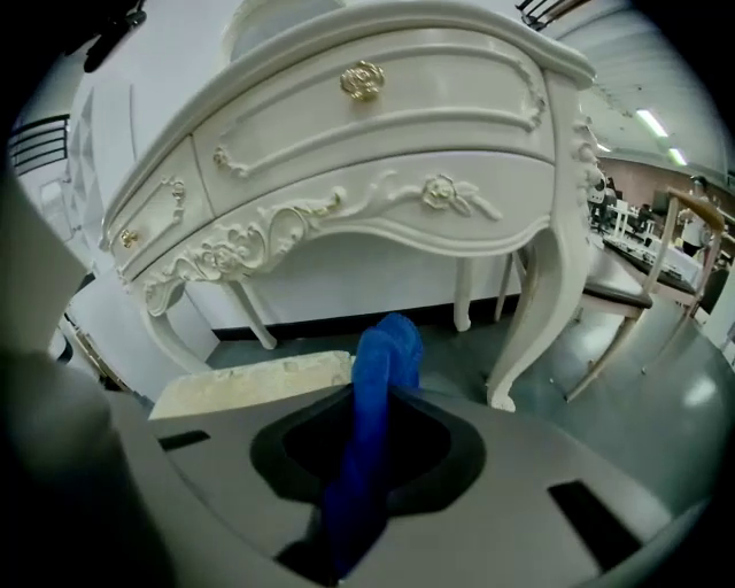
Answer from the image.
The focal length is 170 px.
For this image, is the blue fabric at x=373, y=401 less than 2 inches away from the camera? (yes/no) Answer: No
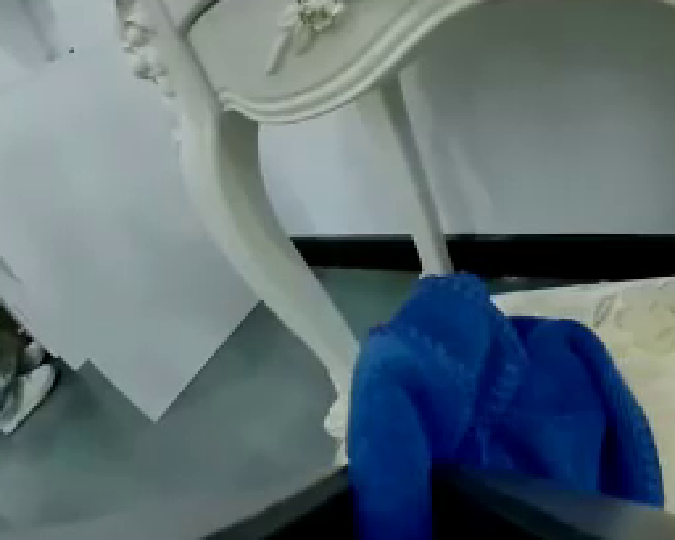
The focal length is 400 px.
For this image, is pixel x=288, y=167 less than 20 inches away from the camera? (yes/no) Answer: No
